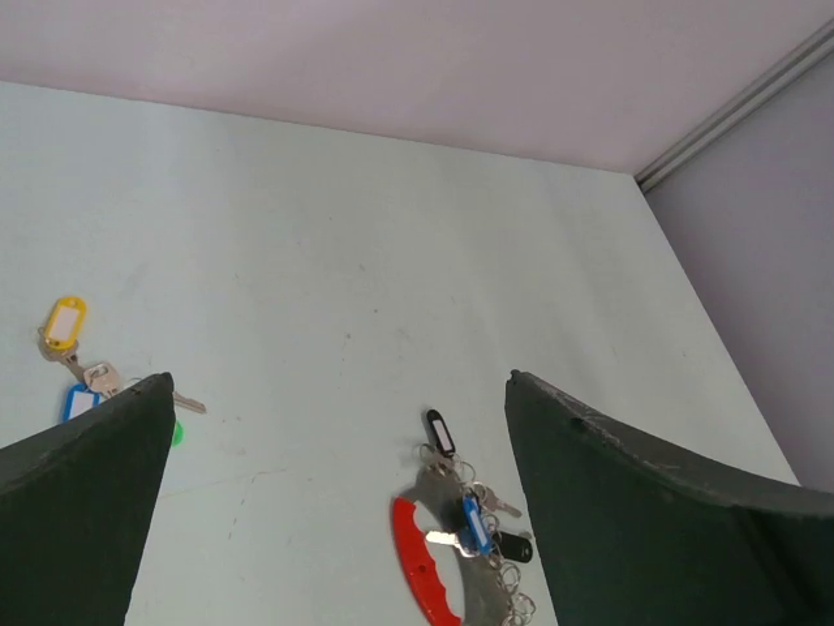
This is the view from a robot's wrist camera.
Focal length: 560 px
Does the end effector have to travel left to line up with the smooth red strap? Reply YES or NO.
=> NO
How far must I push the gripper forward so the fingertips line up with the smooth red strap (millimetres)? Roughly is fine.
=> 57
